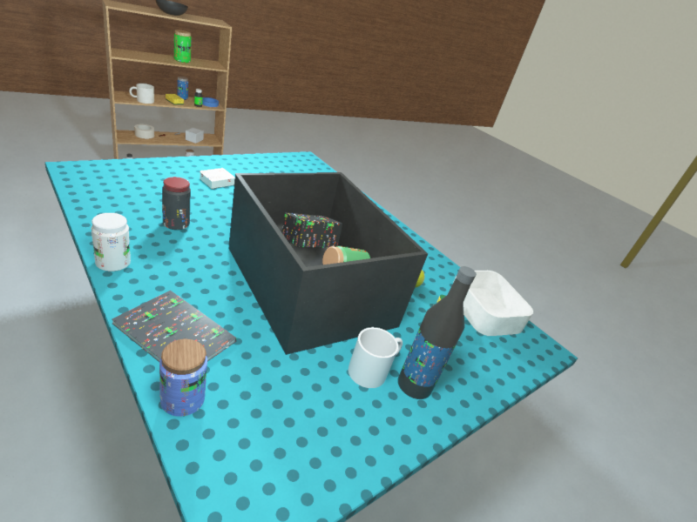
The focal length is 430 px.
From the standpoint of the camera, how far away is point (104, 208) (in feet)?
3.902

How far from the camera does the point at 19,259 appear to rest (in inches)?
73.71

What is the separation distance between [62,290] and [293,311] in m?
1.424

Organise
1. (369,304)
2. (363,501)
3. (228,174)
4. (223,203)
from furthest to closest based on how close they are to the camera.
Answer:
(228,174)
(223,203)
(369,304)
(363,501)

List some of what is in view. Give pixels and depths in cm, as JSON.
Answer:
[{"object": "jar", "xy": [176, 203], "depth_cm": 113.1}, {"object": "book", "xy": [171, 325], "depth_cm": 88.2}, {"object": "box", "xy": [217, 178], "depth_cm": 142.4}]

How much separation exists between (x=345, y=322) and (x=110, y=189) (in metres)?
0.845

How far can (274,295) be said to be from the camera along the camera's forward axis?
922 millimetres

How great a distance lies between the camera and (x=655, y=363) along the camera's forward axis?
7.579ft

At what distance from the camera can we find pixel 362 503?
0.688 meters

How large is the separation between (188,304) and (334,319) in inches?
12.61

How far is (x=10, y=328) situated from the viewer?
1577 millimetres

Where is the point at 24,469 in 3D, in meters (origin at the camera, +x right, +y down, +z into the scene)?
(-0.902, 0.582, 1.210)

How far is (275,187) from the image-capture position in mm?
1117

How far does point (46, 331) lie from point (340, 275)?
135.7 cm

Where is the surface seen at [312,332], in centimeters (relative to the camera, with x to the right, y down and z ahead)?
(-7.5, 15.0, 90.4)

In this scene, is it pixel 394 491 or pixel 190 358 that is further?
pixel 394 491

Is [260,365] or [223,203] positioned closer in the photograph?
[260,365]

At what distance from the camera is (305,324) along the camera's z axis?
876mm
